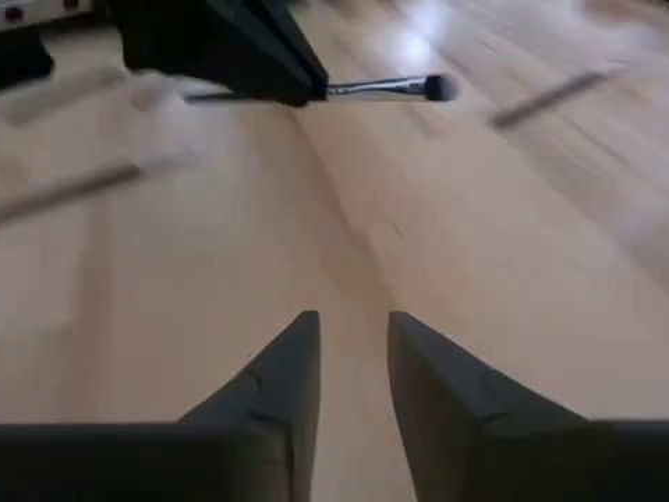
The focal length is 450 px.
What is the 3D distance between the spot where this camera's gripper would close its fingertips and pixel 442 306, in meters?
0.096

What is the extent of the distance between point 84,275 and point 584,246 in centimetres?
24.2

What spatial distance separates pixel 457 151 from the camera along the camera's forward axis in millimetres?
281

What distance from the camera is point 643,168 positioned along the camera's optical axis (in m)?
0.261

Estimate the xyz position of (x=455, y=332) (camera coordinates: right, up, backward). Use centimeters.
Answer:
(4.9, -3.3, -18.7)

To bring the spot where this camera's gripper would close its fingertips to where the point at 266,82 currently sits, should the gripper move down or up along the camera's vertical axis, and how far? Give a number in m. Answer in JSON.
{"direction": "up", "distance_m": 0.087}

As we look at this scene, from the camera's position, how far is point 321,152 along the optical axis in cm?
28.7

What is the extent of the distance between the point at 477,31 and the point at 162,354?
39.3cm

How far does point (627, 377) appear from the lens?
17.0cm

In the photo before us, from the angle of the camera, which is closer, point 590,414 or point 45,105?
point 590,414

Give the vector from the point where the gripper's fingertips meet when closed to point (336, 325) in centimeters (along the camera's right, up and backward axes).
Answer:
(-0.5, -1.2, -8.2)

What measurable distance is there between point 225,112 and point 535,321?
0.832 feet

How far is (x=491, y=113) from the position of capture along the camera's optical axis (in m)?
0.311

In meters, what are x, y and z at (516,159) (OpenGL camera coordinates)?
(0.107, 0.054, -0.272)

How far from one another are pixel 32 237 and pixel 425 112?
25.6 cm

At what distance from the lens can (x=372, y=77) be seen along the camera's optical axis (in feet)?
1.186

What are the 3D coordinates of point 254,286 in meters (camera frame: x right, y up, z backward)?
(-0.037, -0.017, -0.209)

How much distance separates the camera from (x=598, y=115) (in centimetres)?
30.4

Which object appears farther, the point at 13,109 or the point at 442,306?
the point at 13,109

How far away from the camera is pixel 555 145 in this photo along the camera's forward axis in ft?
0.921

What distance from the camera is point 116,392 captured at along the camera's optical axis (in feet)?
0.565

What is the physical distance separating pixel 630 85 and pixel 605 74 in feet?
0.071

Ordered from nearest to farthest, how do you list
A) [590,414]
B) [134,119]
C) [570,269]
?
[590,414] < [570,269] < [134,119]

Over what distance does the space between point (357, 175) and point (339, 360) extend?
0.125m

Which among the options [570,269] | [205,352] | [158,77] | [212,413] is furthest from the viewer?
[158,77]

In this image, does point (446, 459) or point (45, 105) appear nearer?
point (446, 459)

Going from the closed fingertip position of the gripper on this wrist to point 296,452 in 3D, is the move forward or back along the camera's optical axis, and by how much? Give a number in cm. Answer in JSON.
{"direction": "back", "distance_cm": 4.8}
